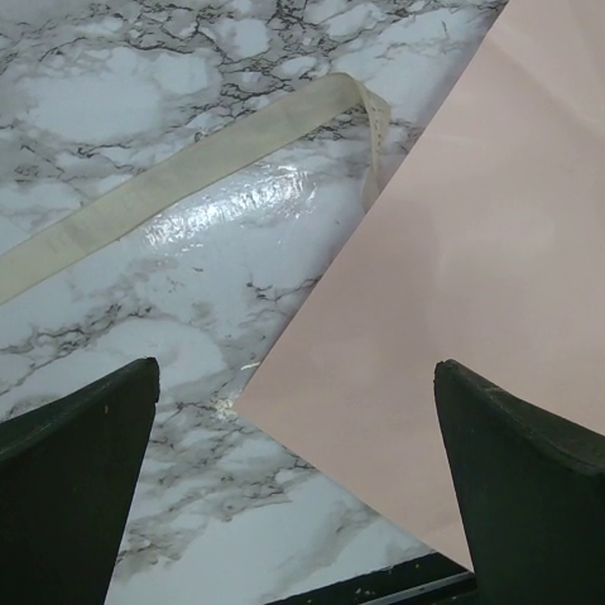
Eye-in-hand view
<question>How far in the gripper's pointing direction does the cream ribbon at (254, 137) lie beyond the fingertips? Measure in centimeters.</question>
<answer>18.6 centimeters</answer>
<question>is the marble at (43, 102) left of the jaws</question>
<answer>yes</answer>
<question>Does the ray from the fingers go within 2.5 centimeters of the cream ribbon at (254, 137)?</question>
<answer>no</answer>
